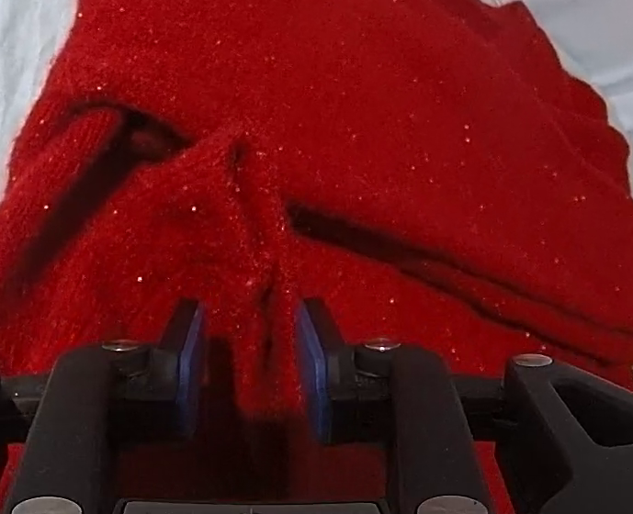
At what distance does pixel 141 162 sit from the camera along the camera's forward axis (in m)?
0.209

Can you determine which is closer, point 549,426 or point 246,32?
point 549,426

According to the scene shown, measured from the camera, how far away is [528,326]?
13.71 inches

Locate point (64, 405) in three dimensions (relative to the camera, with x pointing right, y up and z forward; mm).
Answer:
(-32, -20, 84)

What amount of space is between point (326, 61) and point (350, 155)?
1.55 inches

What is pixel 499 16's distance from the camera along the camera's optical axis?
46.0 centimetres

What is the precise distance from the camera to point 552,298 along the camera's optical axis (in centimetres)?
34.3

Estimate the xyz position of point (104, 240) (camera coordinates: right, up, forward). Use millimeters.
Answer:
(-61, 4, 194)

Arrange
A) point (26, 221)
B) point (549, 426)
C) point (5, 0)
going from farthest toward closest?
point (5, 0) → point (26, 221) → point (549, 426)

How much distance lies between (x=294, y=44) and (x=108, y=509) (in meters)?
0.207

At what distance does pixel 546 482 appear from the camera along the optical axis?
0.080 meters

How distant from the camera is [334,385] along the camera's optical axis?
0.344ft

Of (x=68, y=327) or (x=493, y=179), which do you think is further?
(x=493, y=179)

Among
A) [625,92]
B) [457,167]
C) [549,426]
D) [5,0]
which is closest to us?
[549,426]

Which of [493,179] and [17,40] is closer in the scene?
[17,40]

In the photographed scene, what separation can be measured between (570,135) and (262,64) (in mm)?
296

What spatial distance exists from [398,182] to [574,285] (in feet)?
0.496

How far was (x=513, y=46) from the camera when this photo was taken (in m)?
0.452

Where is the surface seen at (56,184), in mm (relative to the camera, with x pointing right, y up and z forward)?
(-72, 19, 182)

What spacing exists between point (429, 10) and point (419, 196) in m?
0.124

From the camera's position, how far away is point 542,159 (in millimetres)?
377

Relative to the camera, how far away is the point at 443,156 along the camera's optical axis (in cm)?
29.7

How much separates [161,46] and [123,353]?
12.3 centimetres
